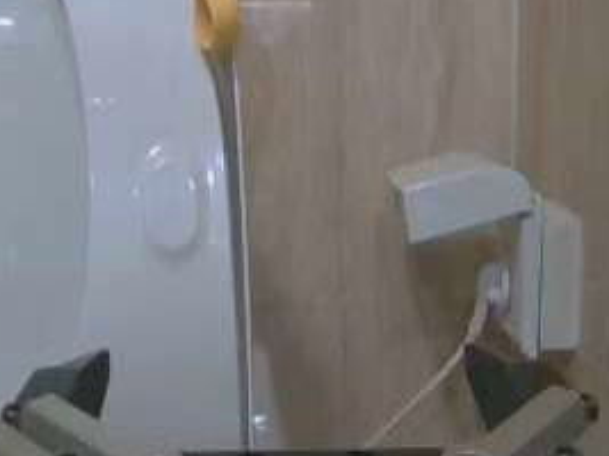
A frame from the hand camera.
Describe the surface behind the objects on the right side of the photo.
A light brown, wood-look surface
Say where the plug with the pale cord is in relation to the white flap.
The plug is under the raised white flap.
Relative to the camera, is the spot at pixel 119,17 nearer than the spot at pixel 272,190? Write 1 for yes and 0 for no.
1
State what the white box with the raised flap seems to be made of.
It seems to be made of plastic.
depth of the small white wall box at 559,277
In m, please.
0.630
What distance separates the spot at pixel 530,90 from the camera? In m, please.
0.713
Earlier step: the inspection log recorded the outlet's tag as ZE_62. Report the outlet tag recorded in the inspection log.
ZE_62
